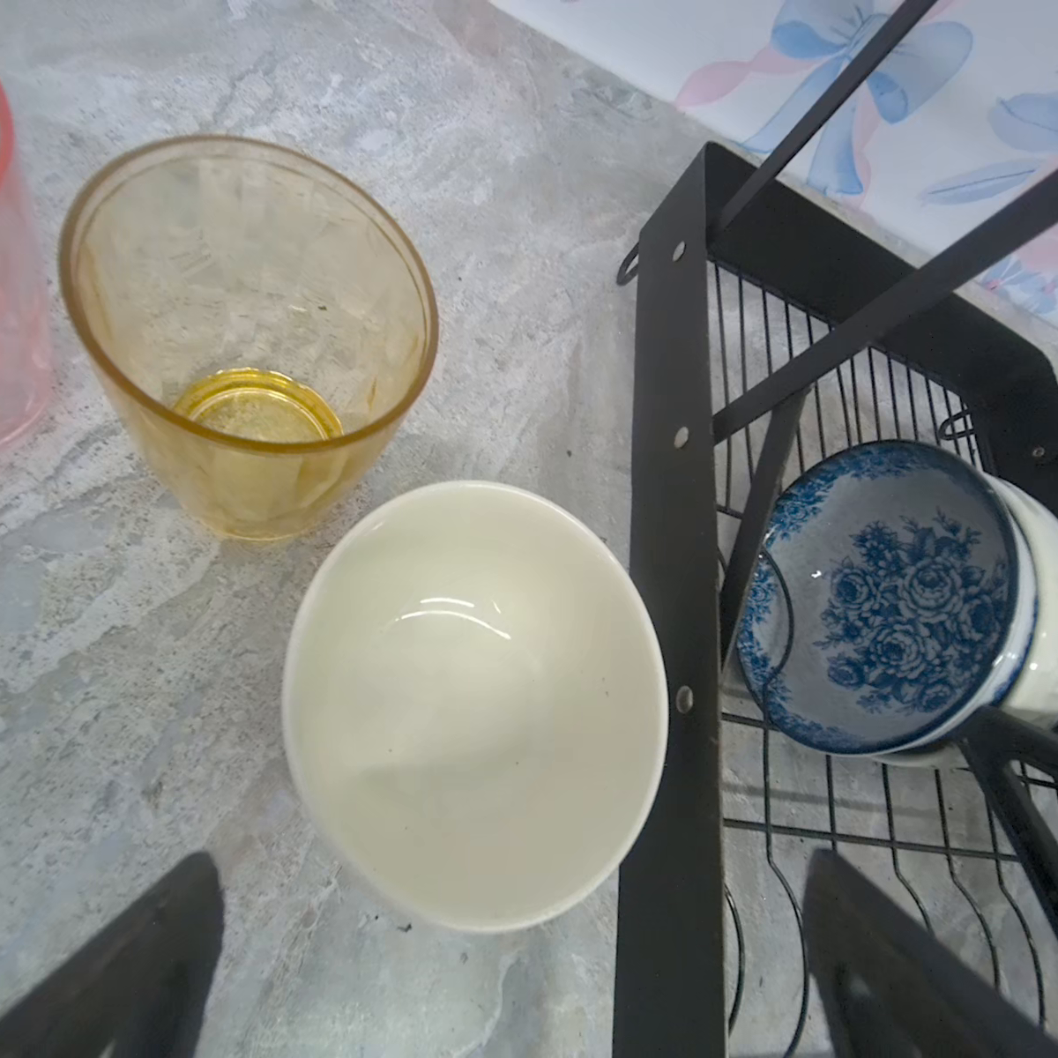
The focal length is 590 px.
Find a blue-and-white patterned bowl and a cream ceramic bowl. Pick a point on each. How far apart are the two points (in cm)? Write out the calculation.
Blue-and-white patterned bowl: pixel (893, 641), depth ≈ 26.0 cm
Cream ceramic bowl: pixel (476, 681), depth ≈ 22.6 cm
Gap in the image plane ≈ 18.2 cm
Depth gap = 26.0 - 22.6 = 3.4 cm
Total distance = √(gap in the image plane² + depth gap²) = √(18.2² + 3.4²) = 18.5 cm
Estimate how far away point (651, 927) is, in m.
0.184
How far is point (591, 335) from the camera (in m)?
0.312
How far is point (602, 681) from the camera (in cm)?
20.4
